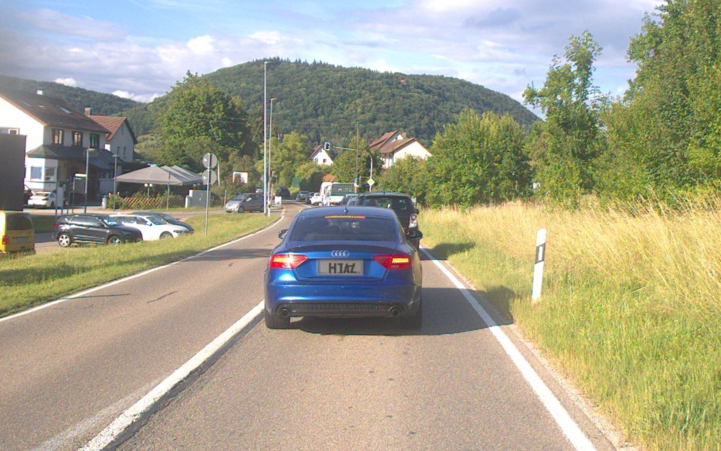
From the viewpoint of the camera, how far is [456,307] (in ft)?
38.9

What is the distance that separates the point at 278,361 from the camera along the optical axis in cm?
803

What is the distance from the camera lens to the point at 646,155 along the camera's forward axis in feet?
69.3

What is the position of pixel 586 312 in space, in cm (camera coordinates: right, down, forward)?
(247, 91, 914)

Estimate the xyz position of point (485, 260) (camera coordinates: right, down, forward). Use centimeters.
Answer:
(268, 71, 1799)

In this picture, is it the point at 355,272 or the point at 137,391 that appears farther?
the point at 355,272

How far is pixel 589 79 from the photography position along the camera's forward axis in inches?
1209

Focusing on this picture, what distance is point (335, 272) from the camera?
29.8 feet

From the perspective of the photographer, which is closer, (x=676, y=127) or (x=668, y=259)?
(x=668, y=259)

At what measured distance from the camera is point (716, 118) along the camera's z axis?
54.7 feet

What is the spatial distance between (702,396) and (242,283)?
419 inches

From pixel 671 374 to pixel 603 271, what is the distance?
7.57 meters

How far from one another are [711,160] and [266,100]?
45010mm

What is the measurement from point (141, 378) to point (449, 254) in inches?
583

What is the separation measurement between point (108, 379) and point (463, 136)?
45712mm

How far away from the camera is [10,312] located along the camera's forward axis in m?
11.4

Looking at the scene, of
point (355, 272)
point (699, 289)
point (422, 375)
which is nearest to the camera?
point (422, 375)

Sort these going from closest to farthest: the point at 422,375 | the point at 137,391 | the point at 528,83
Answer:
the point at 137,391
the point at 422,375
the point at 528,83

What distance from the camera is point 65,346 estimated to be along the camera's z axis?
28.9 feet

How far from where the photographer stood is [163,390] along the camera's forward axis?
6.83m

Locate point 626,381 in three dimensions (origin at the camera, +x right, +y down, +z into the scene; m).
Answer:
(2.11, 1.18, 6.62)

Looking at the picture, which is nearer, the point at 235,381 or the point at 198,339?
the point at 235,381

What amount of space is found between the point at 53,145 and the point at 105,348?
253ft
